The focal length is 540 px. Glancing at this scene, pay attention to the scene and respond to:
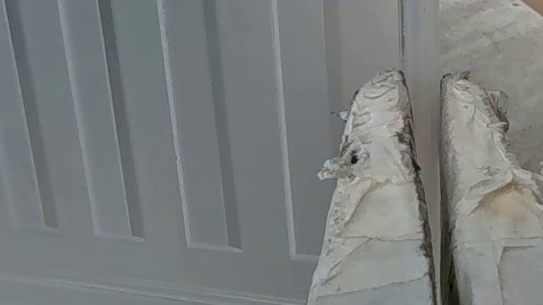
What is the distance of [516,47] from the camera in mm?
995

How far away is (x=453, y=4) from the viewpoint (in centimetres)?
111.9

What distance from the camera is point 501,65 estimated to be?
3.187ft

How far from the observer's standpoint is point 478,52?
100.8cm

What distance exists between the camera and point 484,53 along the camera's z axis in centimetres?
100.1

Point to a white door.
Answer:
(90, 29)
